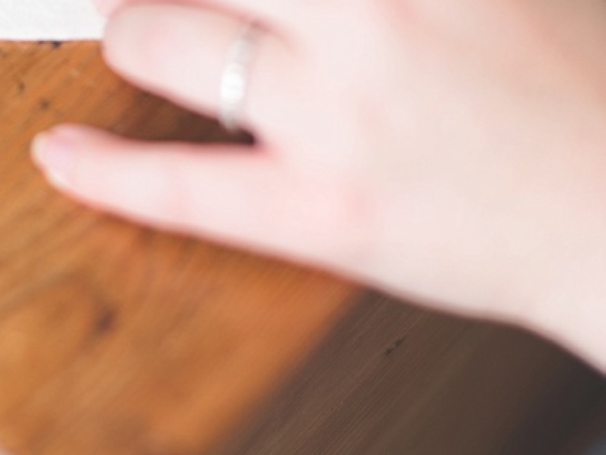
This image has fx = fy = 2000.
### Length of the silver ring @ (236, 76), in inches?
0.7

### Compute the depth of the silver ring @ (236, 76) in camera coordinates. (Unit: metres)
0.323

